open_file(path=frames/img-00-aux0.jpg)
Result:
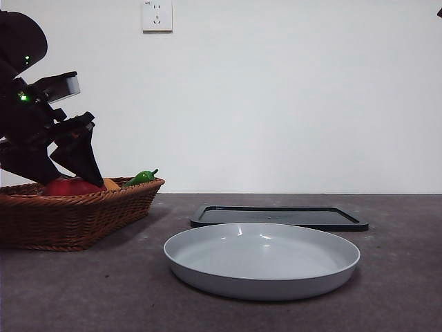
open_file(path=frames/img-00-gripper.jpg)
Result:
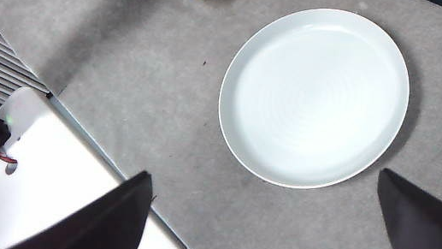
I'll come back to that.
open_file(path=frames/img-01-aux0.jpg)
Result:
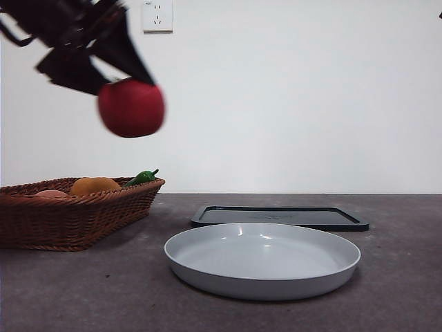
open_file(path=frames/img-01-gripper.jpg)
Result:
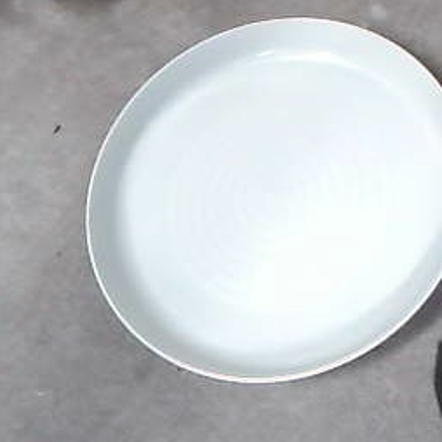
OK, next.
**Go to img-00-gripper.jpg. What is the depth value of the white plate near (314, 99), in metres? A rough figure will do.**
roughly 0.38 metres

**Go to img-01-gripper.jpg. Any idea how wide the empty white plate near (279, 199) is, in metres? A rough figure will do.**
roughly 0.19 metres

